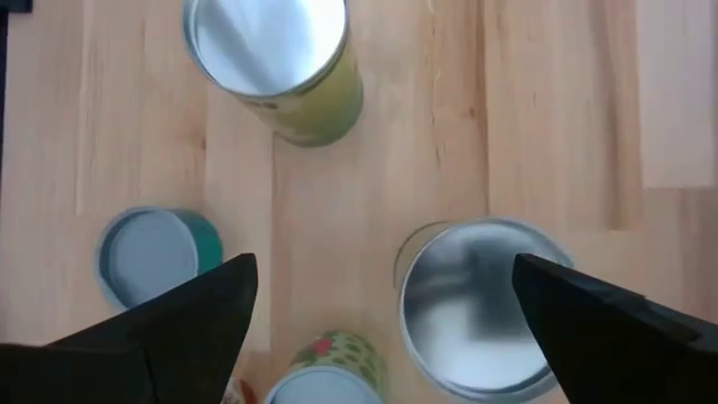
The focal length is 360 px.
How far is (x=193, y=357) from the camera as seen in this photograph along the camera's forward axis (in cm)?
7.1

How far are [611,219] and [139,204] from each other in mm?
306

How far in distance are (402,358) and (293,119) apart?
0.158m

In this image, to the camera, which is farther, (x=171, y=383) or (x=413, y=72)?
(x=413, y=72)

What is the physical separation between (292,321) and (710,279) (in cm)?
25.6

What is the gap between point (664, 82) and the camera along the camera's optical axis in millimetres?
223

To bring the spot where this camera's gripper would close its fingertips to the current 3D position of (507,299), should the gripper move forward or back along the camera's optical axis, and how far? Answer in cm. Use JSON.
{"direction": "forward", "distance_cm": 2.3}

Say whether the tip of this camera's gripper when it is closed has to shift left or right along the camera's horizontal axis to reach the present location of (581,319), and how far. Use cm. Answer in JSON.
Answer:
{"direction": "right", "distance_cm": 3.9}

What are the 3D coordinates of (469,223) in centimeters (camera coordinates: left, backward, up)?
(-4.1, -13.3, -0.7)

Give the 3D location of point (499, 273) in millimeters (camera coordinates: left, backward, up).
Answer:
(-52, -132, -25)

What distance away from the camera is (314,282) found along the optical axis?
9.21 inches

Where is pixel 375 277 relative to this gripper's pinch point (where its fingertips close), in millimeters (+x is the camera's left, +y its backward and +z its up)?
(-1, -122, -28)

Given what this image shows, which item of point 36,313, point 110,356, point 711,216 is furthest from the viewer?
point 36,313

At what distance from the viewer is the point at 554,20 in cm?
23.0

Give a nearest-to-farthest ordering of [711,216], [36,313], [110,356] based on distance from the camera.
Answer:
[110,356]
[711,216]
[36,313]

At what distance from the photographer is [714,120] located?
0.220 m

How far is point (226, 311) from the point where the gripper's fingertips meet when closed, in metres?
0.048

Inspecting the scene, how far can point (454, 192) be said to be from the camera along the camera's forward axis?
23.0 centimetres

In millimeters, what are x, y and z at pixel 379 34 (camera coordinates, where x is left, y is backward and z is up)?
(-15, -239, 112)

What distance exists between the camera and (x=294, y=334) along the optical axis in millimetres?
233

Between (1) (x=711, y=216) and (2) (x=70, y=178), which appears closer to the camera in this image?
(1) (x=711, y=216)

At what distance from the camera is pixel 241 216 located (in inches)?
9.43

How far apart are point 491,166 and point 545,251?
10.7 centimetres

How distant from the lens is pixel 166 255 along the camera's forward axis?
215 millimetres

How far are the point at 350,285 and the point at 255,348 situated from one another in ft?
0.244

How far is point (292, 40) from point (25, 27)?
251mm
